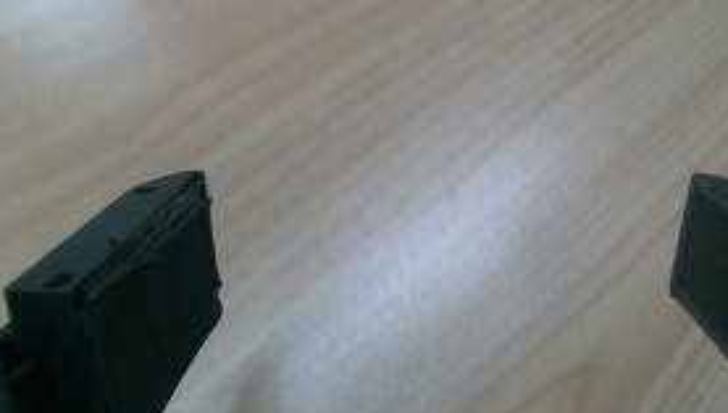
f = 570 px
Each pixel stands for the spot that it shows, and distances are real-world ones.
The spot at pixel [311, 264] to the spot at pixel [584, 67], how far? 104 mm
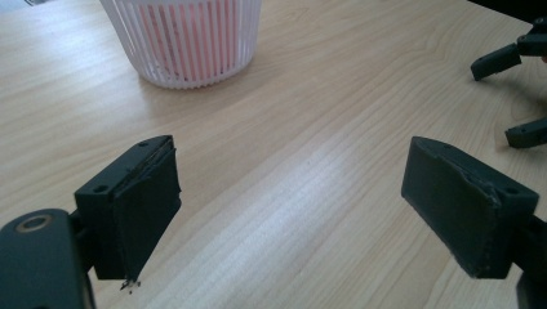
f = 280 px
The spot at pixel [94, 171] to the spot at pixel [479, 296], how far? 273 mm
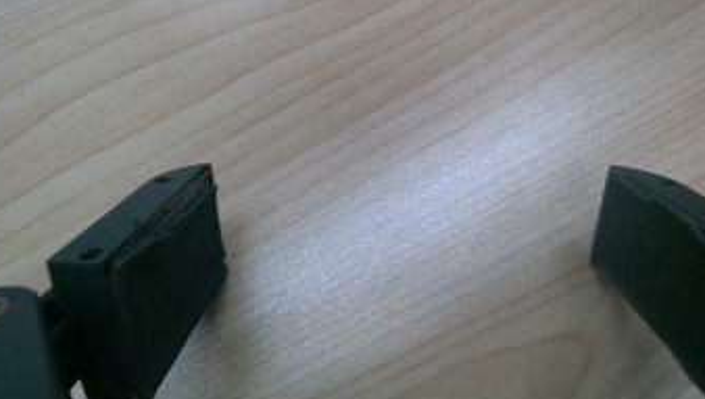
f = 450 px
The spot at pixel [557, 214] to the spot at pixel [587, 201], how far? 8 mm
